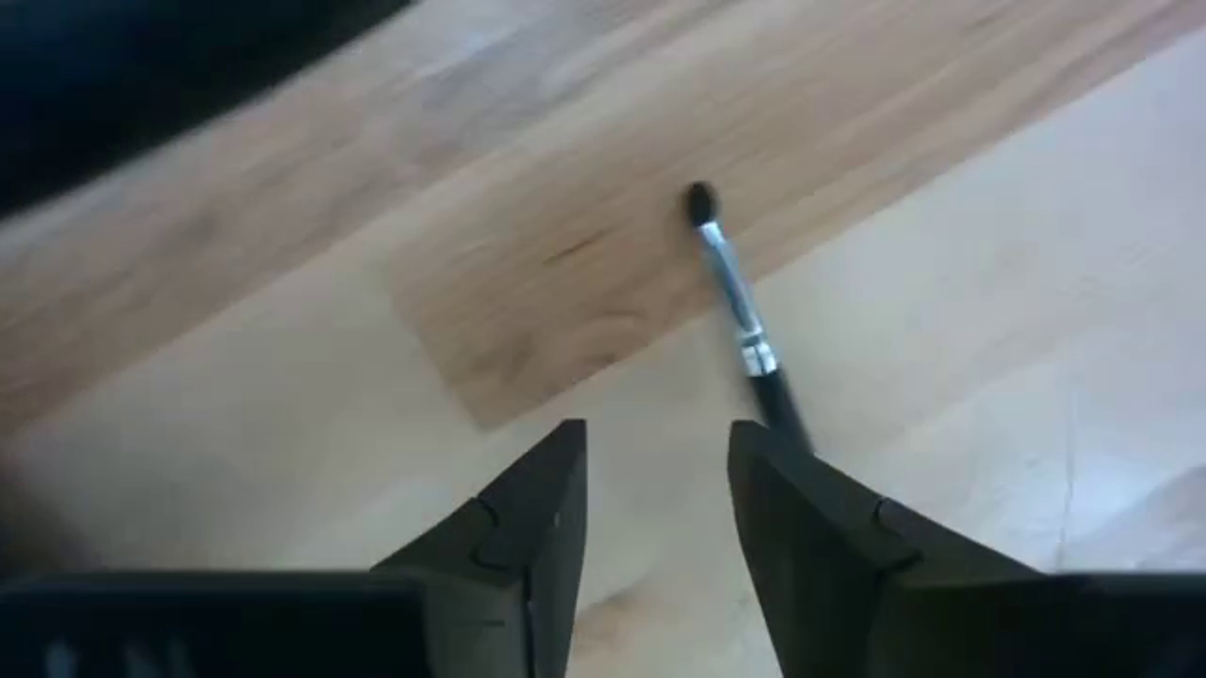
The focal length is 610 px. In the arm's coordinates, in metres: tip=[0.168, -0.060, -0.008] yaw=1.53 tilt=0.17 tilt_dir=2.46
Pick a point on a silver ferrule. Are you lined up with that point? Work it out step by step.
Silver ferrule: at (760, 358)
Going straight down, the gripper lands at: (654, 433)
Gap right in the image ≈ 0.020 m
Gap up in the image ≈ 0.015 m
Image right, in the arm's axes = (cos(yaw), sin(yaw)) = (cos(1.53), sin(1.53)) = (0.041, 0.999)
Image up, in the arm's axes = (-sin(yaw), cos(yaw)) = (-0.999, 0.041)
Move = gap right × image right + gap up × image up = 0.020 × (0.041, 0.999) + 0.015 × (-0.999, 0.041) = (-0.014, 0.021) m
New position = tip + move = (0.168, -0.060) + (-0.014, 0.021) = (0.154, -0.039) m
Distance to move = √((-0.014)² + 0.021²) = 0.025 m
Lined up (within 0.02 m)? 0.025 ≥ 0.02, so no
